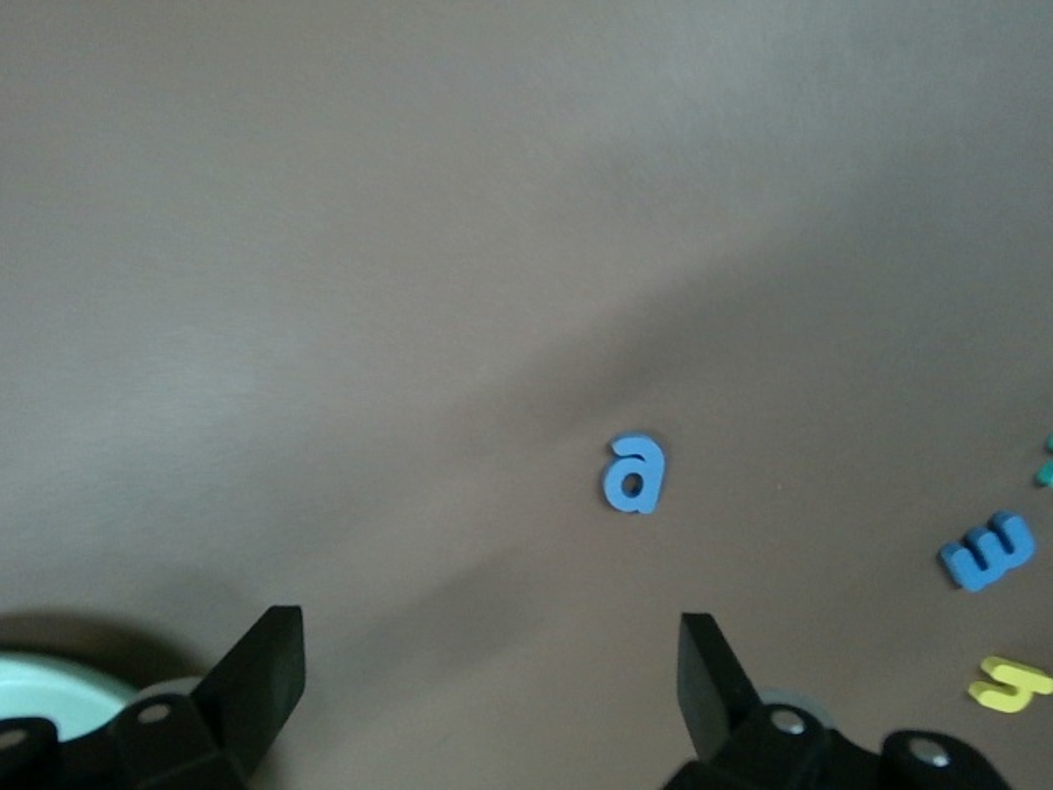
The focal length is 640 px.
Determine the physical width of the small blue letter at pixel 642,460. Tell me briefly.
roughly 2.4cm
Camera-to-round pale green plastic plate at pixel 68,692 range? Answer in a sentence.
It's 27.3cm away.
